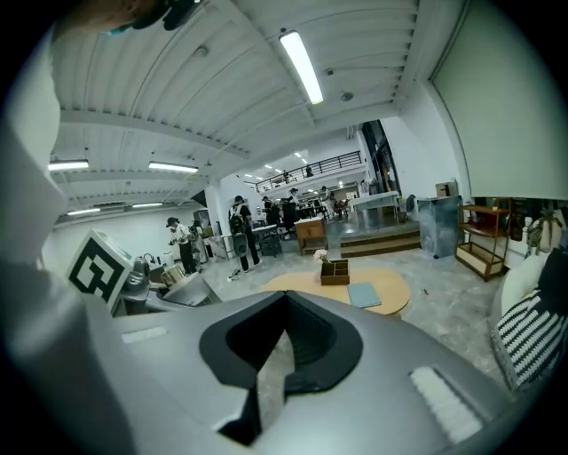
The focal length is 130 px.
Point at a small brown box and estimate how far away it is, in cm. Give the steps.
Location: (335, 272)
Endpoints: (320, 271), (349, 271)
Apparent size = 349 − 320 = 29 px
Real size ≈ 20.0 cm
Distance from the camera = focal length × real size / apparent size = 130 × 20.0 / 29 = 89.7 cm
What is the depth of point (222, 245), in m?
3.92
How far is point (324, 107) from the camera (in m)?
1.93
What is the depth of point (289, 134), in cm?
264.5
